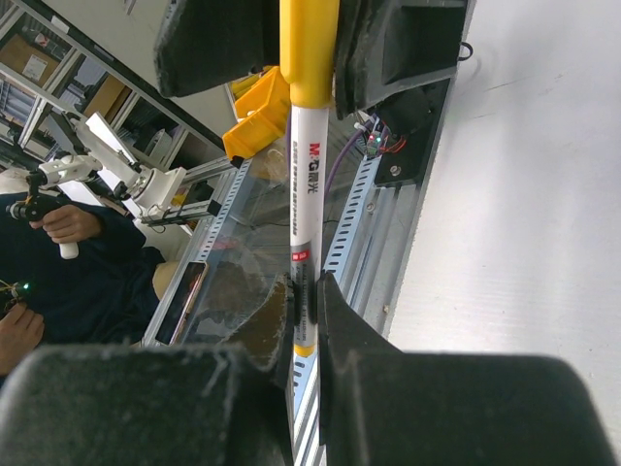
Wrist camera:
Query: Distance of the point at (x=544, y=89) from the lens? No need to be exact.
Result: ~39 centimetres
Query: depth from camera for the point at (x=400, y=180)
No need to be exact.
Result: ~47 centimetres
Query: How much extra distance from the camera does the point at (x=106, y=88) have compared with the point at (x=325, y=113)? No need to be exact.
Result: ~221 centimetres
